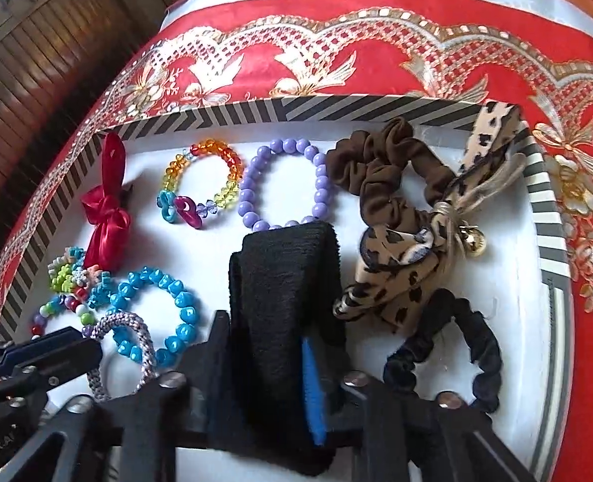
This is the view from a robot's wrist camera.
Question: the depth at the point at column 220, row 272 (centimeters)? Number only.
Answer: 16.8

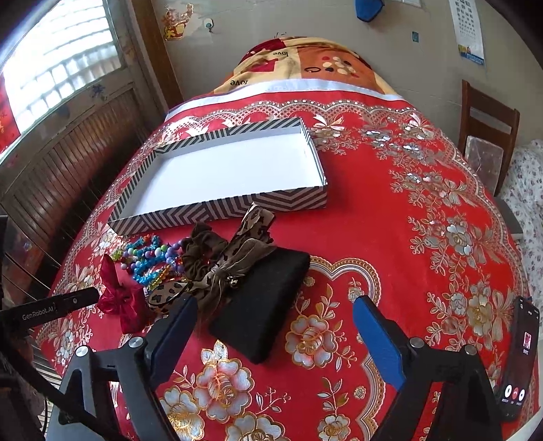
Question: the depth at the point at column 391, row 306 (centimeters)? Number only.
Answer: 17.0

